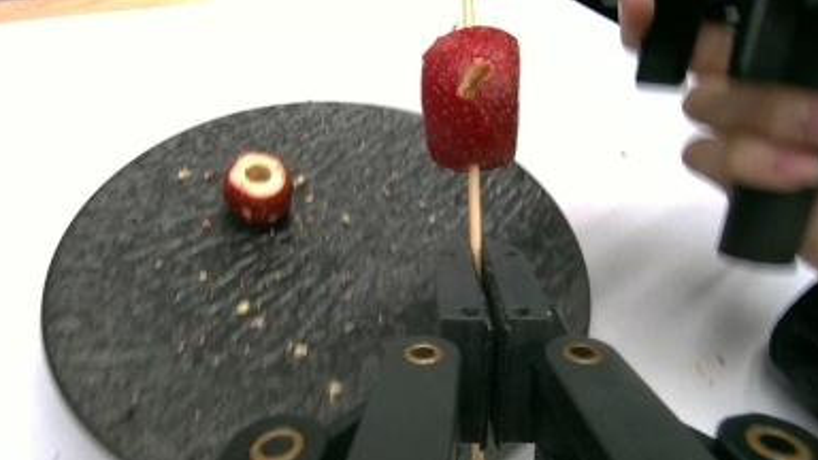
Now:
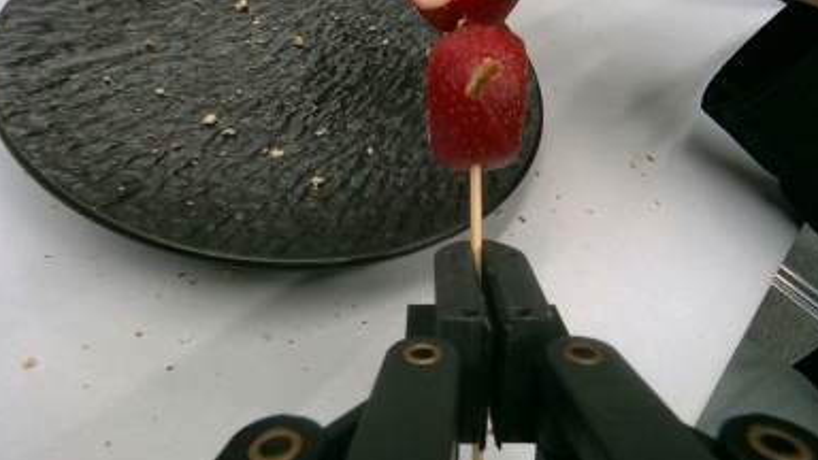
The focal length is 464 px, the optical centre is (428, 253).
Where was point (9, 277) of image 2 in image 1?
out of view
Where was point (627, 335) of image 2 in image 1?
out of view
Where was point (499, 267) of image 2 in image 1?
on the gripper
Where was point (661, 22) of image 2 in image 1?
hidden
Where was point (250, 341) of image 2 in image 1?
out of view
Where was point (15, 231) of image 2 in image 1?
[37, 425]
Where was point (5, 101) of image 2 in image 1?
[58, 299]
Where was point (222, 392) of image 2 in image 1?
out of view
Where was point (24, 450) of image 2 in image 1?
out of view
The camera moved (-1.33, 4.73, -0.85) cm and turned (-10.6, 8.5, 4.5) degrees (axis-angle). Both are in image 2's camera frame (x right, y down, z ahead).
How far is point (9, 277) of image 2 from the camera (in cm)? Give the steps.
Same point in image 1: out of view, so can't triangulate
Depth by eye ≈ 13.9 cm
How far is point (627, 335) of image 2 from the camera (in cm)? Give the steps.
Same point in image 1: out of view, so can't triangulate
Depth by eye ≈ 17.5 cm
